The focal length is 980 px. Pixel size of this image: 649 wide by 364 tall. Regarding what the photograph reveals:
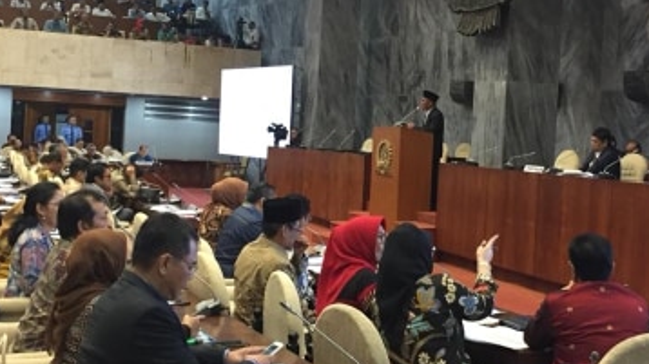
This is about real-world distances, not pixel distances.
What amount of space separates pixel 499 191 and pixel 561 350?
533 cm

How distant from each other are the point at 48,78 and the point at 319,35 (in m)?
6.62

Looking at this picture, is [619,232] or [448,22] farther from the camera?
[448,22]

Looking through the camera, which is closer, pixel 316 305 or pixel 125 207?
pixel 316 305

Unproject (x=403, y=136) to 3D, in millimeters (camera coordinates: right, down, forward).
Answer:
(817, -468, 10154)

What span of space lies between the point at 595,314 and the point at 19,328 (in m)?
2.23

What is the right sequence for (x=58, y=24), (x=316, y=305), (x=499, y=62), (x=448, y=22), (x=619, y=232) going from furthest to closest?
(x=58, y=24), (x=448, y=22), (x=499, y=62), (x=619, y=232), (x=316, y=305)

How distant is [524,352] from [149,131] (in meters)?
18.1

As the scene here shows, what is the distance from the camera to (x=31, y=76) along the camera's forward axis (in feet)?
63.9

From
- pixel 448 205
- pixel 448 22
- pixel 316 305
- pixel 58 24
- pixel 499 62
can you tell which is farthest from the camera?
pixel 58 24

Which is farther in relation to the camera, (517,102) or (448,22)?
(448,22)

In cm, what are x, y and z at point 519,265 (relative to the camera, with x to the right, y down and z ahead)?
(173, 74, 863)

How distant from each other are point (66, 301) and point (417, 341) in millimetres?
1188

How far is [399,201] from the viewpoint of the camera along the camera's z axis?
10.2 metres

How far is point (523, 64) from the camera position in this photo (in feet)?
37.2

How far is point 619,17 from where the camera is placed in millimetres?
11601

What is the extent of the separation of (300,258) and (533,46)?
695cm

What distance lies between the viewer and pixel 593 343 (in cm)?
362

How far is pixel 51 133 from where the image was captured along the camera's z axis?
20.6m

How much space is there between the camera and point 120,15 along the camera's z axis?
21246 mm

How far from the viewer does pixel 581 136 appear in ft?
39.2

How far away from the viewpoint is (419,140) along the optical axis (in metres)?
10.3

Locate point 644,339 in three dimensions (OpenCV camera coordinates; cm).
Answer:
(100, 49, 301)
